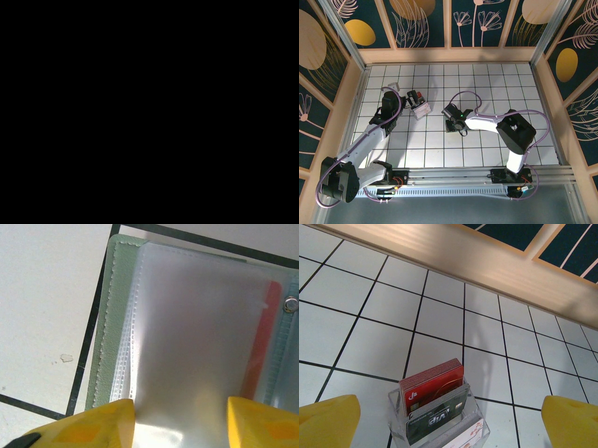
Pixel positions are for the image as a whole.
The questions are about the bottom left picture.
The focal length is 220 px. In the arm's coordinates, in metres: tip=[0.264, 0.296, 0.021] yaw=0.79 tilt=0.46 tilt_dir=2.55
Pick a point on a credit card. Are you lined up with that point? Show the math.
Credit card: at (260, 342)
Going straight down, the gripper lands at: (179, 410)
Gap right in the picture: about 0.033 m
Gap up in the picture: about 0.027 m
Picture right, in the arm's axes = (cos(yaw), sin(yaw)) = (cos(0.79), sin(0.79)) = (0.704, 0.710)
Picture up, in the arm's axes = (-sin(yaw), cos(yaw)) = (-0.710, 0.704)
Move = gap right * picture right + gap up * picture up = 0.033 * (0.704, 0.710) + 0.027 * (-0.710, 0.704) = (0.004, 0.042) m
New position = tip + move = (0.264, 0.296) + (0.004, 0.042) = (0.268, 0.338) m
Distance to move = sqrt(0.004^2 + 0.042^2) = 0.042 m
Lined up (within 0.02 m)? 0.042 >= 0.02, so no
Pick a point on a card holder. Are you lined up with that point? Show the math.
Card holder: at (116, 331)
Going straight down, the gripper lands at: (179, 410)
Gap right in the picture: about -0.030 m
Gap up in the picture: about 0.033 m
Picture right, in the arm's axes = (cos(yaw), sin(yaw)) = (cos(0.79), sin(0.79)) = (0.704, 0.710)
Picture up, in the arm's axes = (-sin(yaw), cos(yaw)) = (-0.710, 0.704)
Move = gap right * picture right + gap up * picture up = -0.030 * (0.704, 0.710) + 0.033 * (-0.710, 0.704) = (-0.045, 0.002) m
New position = tip + move = (0.264, 0.296) + (-0.045, 0.002) = (0.219, 0.298) m
Distance to move = sqrt((-0.045)^2 + 0.002^2) = 0.045 m
Lined up (within 0.02 m)? 0.045 >= 0.02, so no
